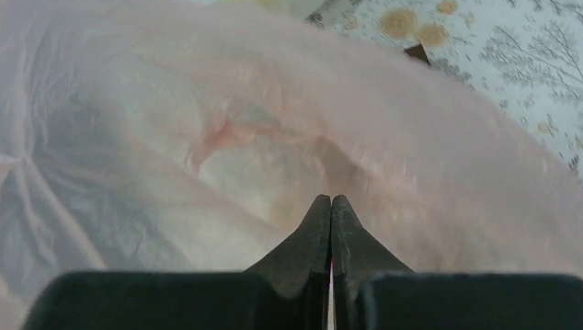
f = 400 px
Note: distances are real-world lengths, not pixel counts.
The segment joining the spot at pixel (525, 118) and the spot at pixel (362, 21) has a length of 202 mm.
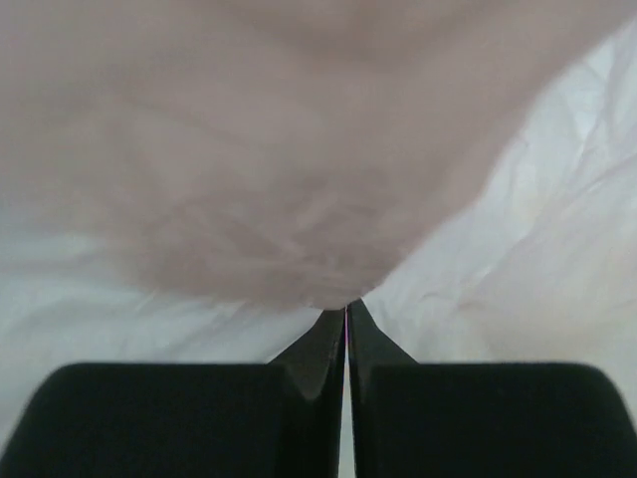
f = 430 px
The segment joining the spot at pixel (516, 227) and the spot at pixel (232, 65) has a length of 129 mm.
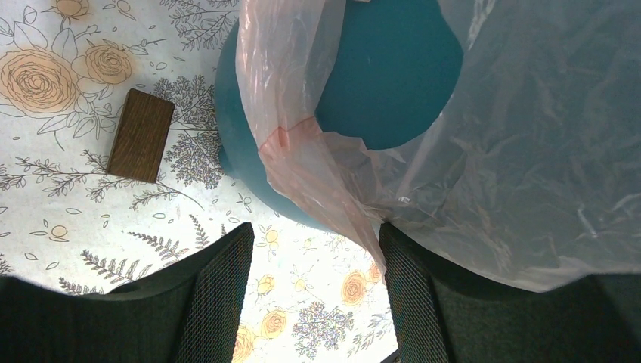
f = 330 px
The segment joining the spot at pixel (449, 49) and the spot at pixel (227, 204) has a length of 208 mm.
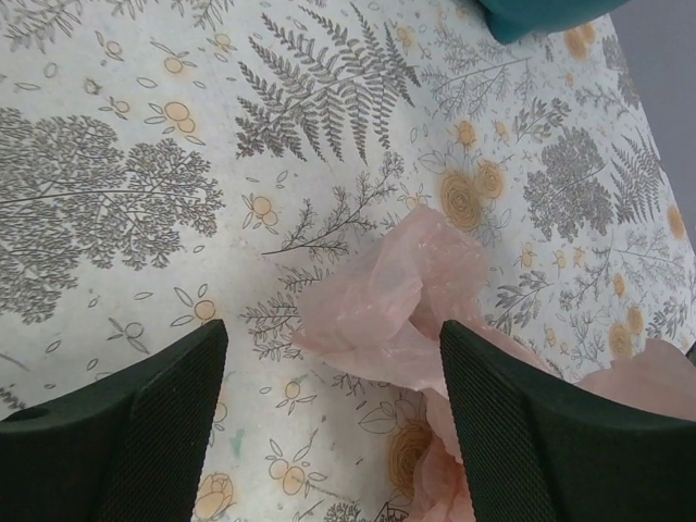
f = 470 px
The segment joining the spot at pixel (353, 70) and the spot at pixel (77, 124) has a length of 166 mm.
